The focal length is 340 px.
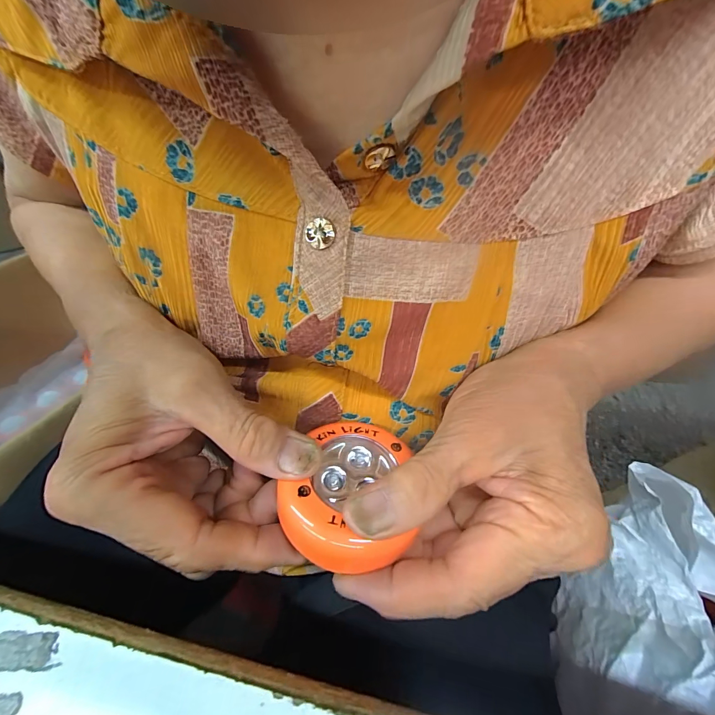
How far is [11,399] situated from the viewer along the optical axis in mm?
634

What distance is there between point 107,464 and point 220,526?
0.158 ft

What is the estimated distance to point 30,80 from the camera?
0.494 feet

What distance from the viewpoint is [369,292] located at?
0.485ft

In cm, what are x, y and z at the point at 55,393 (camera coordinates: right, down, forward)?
(-59.6, 7.0, 67.4)

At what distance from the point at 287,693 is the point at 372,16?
0.680 ft

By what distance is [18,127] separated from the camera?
20.4cm

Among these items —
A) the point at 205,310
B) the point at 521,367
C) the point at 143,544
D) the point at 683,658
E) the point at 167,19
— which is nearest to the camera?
the point at 167,19

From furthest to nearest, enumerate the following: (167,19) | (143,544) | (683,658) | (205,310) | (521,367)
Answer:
(683,658) > (205,310) > (521,367) > (143,544) > (167,19)

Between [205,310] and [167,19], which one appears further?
[205,310]

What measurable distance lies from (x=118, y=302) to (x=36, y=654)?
0.144 metres

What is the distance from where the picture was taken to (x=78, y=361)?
704mm

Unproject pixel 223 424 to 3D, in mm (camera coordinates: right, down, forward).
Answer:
(-54, 27, 139)

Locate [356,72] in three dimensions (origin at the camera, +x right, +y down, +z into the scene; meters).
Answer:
(0.000, -0.101, 0.121)

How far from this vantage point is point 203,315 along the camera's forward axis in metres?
0.169

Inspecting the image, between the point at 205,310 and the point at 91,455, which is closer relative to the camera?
the point at 91,455

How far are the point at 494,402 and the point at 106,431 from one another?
0.150m

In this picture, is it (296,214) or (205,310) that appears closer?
(296,214)

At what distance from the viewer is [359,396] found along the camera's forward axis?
181 mm

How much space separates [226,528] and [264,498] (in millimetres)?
26

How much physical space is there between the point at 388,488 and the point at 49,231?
30.5cm

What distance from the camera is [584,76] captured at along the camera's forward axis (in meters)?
0.111

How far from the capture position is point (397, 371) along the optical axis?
159mm
